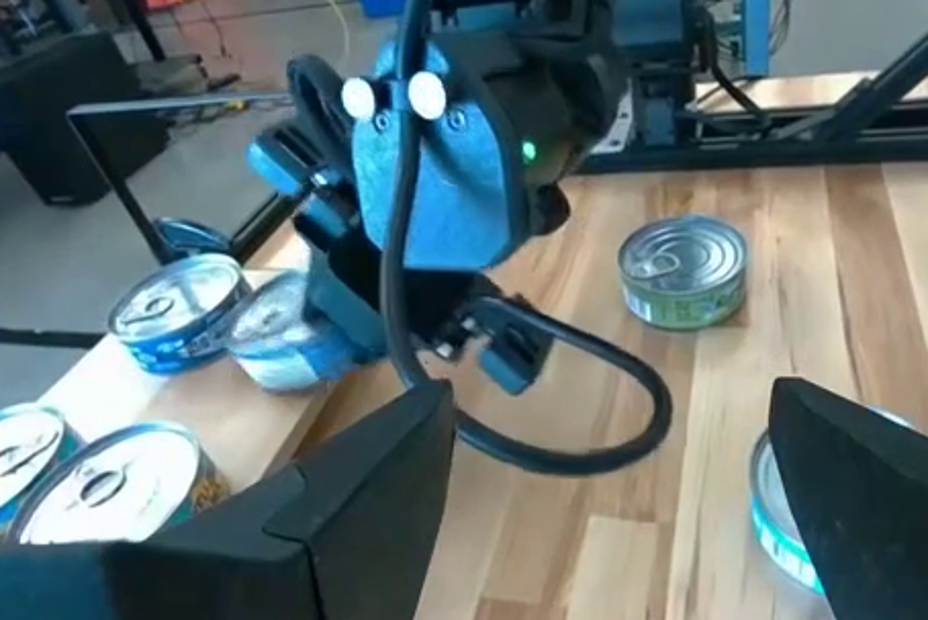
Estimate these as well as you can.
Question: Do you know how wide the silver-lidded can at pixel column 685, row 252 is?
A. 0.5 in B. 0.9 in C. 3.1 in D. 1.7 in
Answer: C

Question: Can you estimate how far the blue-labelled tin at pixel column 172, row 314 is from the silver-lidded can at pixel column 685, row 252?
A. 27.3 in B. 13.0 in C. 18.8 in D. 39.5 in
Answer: B

